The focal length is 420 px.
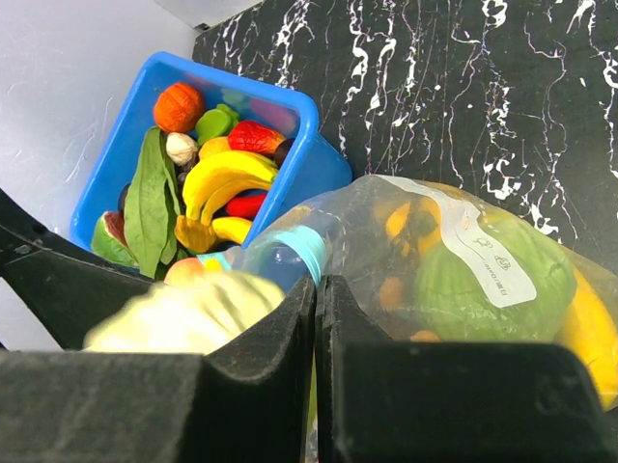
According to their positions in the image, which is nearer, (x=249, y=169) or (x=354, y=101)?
(x=249, y=169)

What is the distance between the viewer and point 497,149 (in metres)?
0.389

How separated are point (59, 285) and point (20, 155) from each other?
1.703 feet

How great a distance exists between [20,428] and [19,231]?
0.209m

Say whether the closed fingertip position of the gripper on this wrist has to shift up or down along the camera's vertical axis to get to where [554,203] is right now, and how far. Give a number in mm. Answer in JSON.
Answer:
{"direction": "up", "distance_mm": 43}

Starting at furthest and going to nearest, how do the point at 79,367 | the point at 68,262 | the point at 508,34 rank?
1. the point at 508,34
2. the point at 68,262
3. the point at 79,367

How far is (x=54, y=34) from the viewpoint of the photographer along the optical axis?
66.1 centimetres

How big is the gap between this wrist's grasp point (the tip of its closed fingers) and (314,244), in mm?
14

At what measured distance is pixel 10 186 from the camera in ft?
2.012

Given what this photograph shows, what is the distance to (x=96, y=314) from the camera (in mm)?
215

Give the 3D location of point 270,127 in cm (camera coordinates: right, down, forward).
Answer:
(-4.9, -13.7, 55.8)

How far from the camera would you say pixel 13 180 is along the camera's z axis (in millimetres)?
616

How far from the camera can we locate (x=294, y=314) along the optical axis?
107 mm

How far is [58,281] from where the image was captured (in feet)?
0.692

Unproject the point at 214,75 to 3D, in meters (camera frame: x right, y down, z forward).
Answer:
(-0.109, -0.183, 0.501)

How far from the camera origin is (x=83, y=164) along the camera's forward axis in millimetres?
687

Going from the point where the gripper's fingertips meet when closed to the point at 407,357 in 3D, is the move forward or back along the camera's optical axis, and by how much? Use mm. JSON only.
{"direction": "back", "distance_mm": 116}

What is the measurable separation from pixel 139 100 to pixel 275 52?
0.214 m

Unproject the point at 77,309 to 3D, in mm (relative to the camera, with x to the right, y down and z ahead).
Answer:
(-114, 39, 215)

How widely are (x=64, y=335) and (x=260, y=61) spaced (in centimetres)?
55.8

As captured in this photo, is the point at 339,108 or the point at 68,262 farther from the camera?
the point at 339,108

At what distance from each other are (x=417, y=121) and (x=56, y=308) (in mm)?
378

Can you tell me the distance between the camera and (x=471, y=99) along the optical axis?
0.420m

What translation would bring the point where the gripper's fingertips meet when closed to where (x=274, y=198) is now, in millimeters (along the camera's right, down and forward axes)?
(-34, -49, 235)

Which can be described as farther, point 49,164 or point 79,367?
point 49,164

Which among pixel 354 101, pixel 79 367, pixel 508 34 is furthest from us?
pixel 354 101

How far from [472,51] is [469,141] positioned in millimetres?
104
